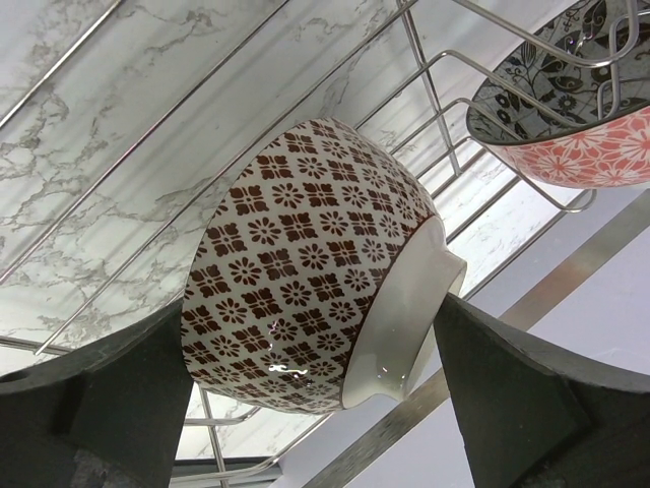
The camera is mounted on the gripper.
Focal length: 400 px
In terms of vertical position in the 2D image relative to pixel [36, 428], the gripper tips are further up.
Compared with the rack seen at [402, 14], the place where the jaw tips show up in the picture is lower.
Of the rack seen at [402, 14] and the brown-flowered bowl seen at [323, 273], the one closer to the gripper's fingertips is the brown-flowered bowl.
